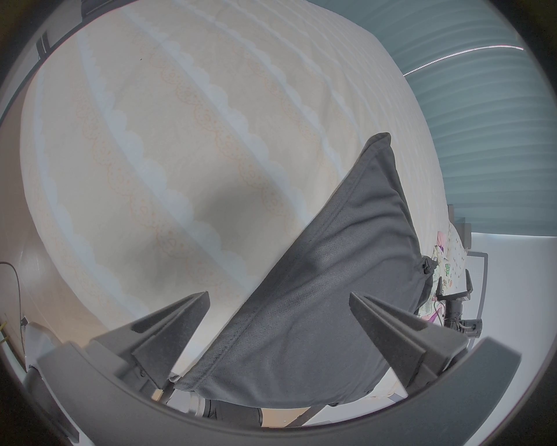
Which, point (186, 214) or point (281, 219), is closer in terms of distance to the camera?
point (186, 214)

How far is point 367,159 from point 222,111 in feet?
0.581

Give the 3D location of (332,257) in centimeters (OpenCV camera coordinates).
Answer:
(5.6, 3.6, 14.7)

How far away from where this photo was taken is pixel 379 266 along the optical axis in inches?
7.67

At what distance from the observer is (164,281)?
0.086 m

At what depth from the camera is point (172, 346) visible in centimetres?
4.9

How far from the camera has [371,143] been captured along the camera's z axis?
180 mm

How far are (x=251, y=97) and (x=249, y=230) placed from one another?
119mm

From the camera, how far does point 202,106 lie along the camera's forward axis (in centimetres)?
9.2

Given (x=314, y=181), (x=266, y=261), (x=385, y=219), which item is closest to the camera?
(x=266, y=261)

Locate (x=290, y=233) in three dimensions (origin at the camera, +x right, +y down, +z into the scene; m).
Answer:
(0.011, 0.009, 0.132)

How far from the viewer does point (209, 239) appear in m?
0.101

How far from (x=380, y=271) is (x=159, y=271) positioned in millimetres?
266

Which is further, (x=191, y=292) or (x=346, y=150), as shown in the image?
(x=346, y=150)

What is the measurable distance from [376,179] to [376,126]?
11.7 centimetres

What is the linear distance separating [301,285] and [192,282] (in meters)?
0.092

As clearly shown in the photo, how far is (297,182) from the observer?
0.134 m

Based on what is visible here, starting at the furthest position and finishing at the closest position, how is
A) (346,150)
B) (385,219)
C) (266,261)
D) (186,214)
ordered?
(385,219) → (346,150) → (266,261) → (186,214)

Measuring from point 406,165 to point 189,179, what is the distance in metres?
0.411

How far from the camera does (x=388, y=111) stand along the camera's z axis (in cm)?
24.4

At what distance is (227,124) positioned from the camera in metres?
0.103

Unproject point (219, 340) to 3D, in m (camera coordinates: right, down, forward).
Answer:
(-0.048, 0.097, 0.101)
